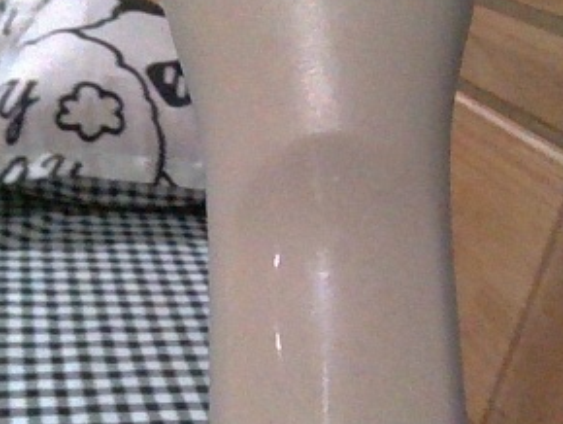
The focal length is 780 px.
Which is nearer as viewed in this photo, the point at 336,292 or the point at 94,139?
the point at 336,292

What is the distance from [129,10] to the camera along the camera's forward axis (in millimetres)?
809

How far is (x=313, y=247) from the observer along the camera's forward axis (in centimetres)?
7.2

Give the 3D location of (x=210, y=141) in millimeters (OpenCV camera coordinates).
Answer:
(-8, -7, 83)

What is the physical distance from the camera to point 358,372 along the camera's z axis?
6.7cm

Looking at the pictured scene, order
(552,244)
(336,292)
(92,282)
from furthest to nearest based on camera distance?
(92,282) > (552,244) > (336,292)

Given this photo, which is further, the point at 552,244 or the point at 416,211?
the point at 552,244

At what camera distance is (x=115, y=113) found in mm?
717

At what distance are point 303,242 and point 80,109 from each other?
0.670m

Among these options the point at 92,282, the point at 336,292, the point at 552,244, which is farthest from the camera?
the point at 92,282

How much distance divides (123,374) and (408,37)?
1.672 feet

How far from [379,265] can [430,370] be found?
10mm

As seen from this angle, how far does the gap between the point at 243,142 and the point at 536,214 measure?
0.434 meters

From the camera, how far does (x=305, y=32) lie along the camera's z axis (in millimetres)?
78

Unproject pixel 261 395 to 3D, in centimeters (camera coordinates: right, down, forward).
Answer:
(-0.2, 1.7, 6.9)

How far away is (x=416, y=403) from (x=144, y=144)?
0.675 meters

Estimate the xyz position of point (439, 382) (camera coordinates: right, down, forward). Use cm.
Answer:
(1.4, 1.5, 7.0)

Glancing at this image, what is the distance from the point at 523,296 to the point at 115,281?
0.353 metres

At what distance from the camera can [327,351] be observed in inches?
2.68

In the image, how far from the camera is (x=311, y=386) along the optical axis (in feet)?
0.221

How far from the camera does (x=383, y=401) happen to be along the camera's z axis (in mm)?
67

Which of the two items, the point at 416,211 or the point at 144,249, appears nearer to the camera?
the point at 416,211

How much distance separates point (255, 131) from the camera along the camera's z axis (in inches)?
3.05
